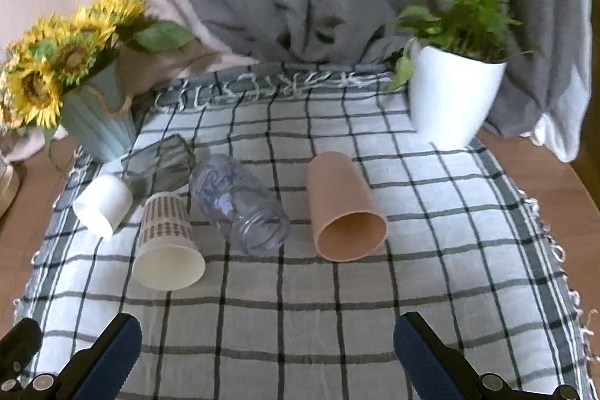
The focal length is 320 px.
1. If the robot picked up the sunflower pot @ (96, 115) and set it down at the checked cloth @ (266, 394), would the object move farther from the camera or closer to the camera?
closer
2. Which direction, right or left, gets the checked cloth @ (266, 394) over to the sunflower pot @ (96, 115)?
left
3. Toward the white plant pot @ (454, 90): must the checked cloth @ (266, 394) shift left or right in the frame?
right
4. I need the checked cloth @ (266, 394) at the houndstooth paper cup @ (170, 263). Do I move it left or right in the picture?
left
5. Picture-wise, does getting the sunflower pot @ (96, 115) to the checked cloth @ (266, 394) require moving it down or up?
down
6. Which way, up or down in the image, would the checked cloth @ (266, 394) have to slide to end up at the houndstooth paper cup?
up
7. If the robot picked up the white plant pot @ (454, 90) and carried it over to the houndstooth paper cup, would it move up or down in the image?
down
